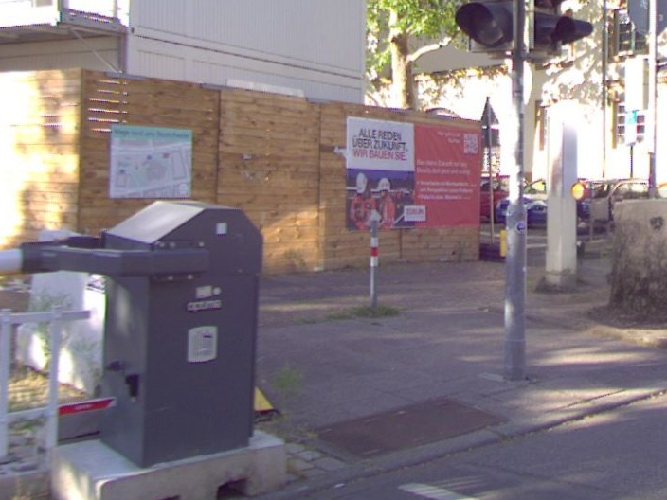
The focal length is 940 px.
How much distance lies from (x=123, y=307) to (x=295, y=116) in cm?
919

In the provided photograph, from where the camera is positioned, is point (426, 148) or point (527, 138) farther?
point (426, 148)

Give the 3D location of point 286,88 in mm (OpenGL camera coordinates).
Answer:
(-763, 2611, -15927)

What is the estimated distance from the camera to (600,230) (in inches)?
414

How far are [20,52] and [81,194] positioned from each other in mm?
3954

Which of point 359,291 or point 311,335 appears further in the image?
point 359,291

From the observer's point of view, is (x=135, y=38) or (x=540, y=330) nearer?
(x=540, y=330)

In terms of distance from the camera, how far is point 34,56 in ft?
46.0

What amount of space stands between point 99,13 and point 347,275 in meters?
4.72

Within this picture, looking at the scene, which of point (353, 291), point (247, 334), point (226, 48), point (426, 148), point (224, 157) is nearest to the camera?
point (247, 334)

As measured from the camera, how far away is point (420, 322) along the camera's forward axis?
31.0 feet

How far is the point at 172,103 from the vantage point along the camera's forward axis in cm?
1210

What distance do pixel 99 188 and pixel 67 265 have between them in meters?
7.20

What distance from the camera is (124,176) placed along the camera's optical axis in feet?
38.4

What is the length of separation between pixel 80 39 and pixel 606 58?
22.8 meters

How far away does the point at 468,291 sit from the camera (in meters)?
11.6

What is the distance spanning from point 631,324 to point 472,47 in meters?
3.61

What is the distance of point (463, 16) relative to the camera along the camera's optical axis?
6907 mm

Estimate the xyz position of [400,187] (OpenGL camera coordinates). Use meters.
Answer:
(1.14, 1.00, -15.65)

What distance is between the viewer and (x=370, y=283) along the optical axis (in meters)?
12.3

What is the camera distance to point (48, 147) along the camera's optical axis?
45.6 feet

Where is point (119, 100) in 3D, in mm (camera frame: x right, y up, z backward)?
(-2507, 1723, -11560)

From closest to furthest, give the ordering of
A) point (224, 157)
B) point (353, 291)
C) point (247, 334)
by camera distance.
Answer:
point (247, 334)
point (353, 291)
point (224, 157)
